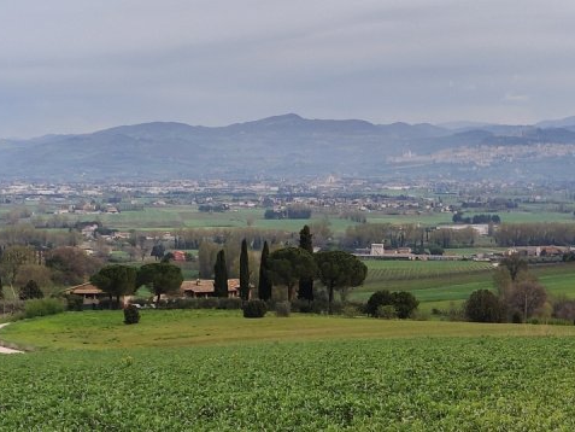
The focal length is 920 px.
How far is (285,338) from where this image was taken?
43.7m

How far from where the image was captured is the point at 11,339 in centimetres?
4968

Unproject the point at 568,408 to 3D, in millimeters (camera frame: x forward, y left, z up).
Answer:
(16698, -5160, -3537)

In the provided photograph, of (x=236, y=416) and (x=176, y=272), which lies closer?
(x=236, y=416)

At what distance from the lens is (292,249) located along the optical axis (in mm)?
67443

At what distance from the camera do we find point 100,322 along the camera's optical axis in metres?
56.9

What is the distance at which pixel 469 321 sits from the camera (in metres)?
56.6

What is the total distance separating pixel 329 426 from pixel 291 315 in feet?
142

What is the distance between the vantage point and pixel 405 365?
24745mm

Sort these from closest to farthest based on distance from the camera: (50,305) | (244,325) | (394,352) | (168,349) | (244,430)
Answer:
(244,430), (394,352), (168,349), (244,325), (50,305)

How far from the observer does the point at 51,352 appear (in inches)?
1616

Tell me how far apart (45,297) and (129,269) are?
31.4ft

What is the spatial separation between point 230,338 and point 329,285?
22971 mm

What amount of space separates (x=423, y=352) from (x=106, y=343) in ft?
70.5

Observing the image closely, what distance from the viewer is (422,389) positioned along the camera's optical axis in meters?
20.3

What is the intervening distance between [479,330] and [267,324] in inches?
500

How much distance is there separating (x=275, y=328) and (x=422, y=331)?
8530 mm

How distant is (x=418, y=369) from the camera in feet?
76.9

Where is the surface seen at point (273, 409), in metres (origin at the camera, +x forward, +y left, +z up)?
(18.22, 0.28, -3.82)

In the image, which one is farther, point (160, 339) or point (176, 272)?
point (176, 272)

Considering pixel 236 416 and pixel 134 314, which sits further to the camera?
pixel 134 314

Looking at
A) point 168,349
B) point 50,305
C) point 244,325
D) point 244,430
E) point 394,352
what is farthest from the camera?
point 50,305

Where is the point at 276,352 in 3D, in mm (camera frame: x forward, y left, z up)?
(31778, 369, -4714)
